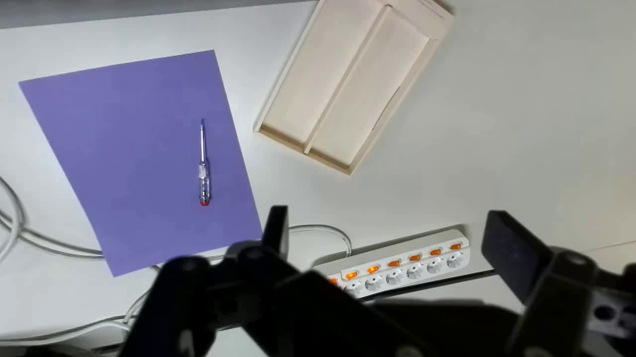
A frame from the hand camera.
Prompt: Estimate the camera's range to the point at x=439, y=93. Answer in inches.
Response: Approximately 23.8 inches.

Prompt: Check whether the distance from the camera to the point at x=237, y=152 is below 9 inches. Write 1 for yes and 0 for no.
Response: 0

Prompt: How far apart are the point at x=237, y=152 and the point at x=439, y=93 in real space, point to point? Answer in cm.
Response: Approximately 34.6 centimetres.

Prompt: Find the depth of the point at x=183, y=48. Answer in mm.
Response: Approximately 503 millimetres.

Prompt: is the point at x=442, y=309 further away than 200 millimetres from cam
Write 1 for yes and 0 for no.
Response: 0

